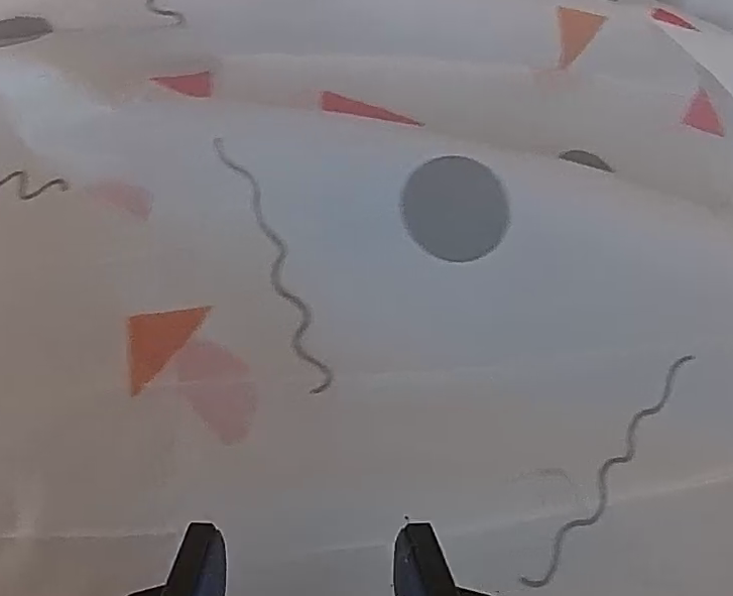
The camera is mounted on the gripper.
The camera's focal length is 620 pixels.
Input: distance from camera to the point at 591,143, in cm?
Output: 23.5 cm.
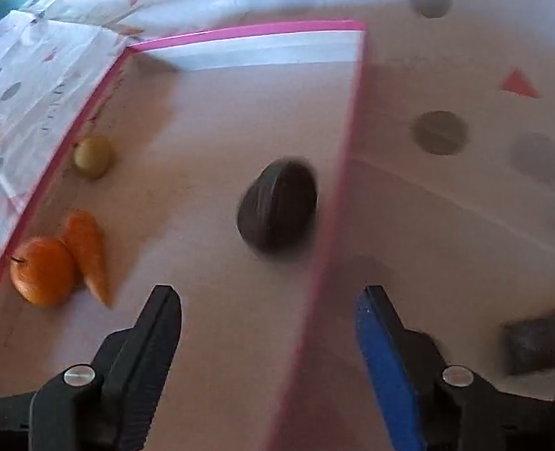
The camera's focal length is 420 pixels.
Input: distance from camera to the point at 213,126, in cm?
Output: 25.3 cm.
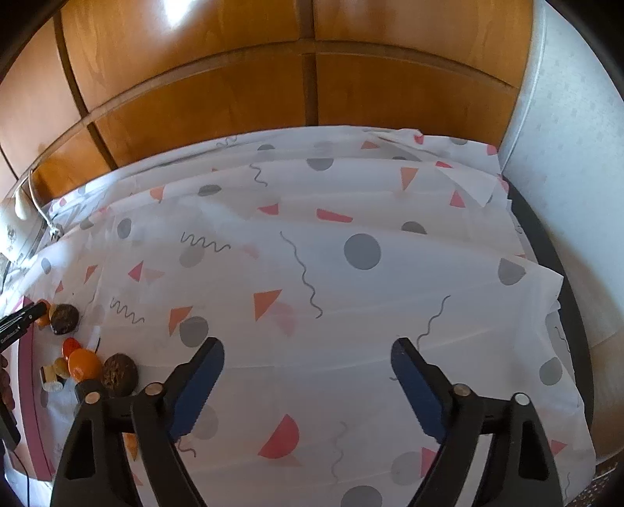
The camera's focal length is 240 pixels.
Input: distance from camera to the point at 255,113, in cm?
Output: 29.4 cm.
